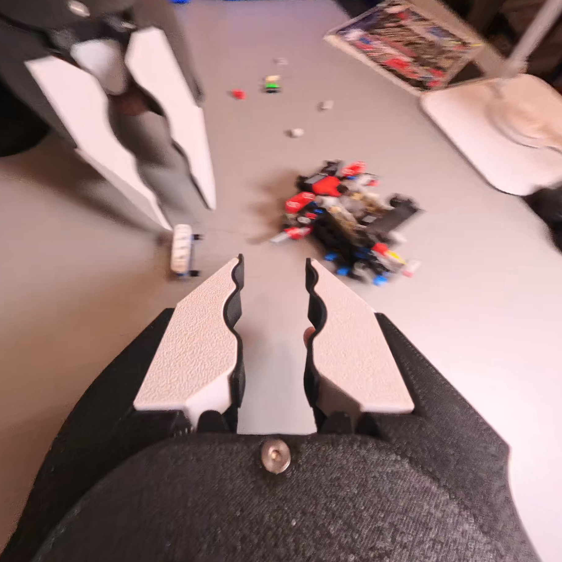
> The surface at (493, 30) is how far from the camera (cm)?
About 159.6 cm
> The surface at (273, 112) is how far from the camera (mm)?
About 271 mm
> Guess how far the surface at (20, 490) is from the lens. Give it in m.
About 0.131 m
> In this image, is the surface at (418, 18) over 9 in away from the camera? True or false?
True
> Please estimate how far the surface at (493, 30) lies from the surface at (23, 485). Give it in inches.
About 105.7 in
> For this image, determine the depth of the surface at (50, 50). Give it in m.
About 0.129 m
